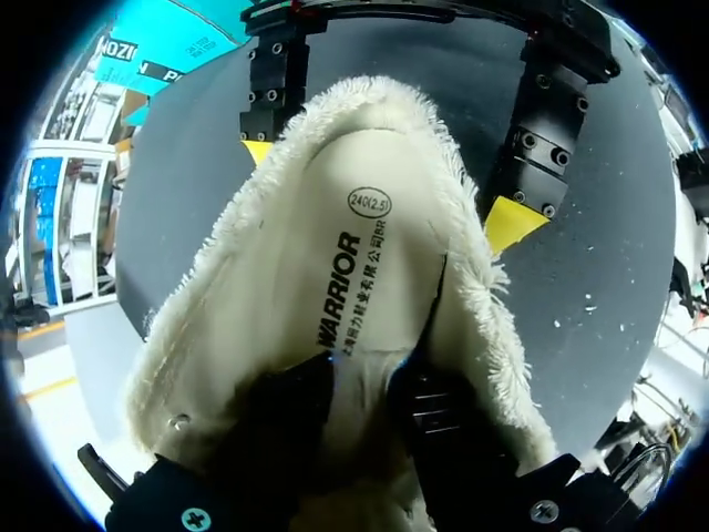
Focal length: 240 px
Q: The spot at pixel (301, 140) vs the insole @ (355, 255): is the first one farther from the camera?
A: no
Q: What is the depth value of the spot at pixel (413, 231)? Use a full sentence.
A: The distance between the lens and the spot at pixel (413, 231) is 3 inches.
Q: So how far away from us is the spot at pixel (394, 362) in this picture? Use a full sentence.
A: From the lens, the spot at pixel (394, 362) is about 4 inches away.
Q: What is the depth value of the spot at pixel (541, 389)? Use a full sentence.
A: The distance from the camera to the spot at pixel (541, 389) is 4 inches.
